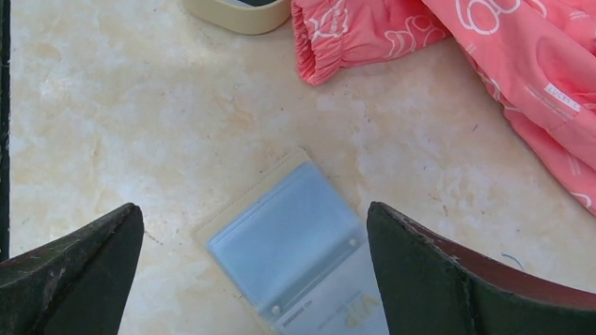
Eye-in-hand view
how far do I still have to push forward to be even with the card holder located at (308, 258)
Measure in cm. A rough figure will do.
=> 5 centimeters.
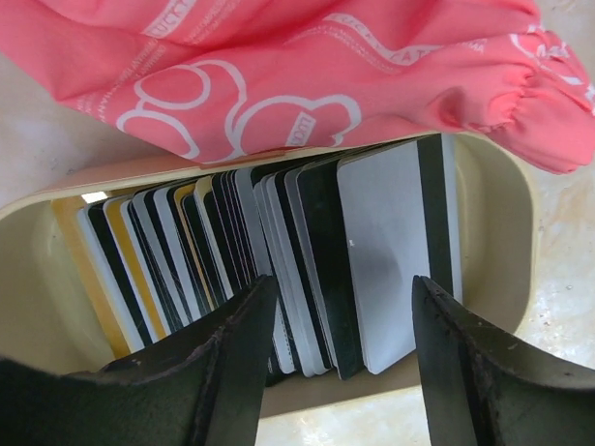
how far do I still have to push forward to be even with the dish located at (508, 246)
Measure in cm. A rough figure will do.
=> 2 centimeters.
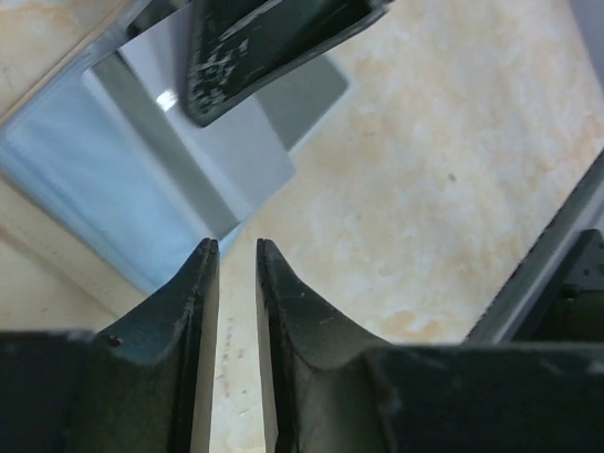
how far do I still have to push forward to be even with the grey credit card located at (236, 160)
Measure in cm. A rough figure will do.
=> 6 centimeters.
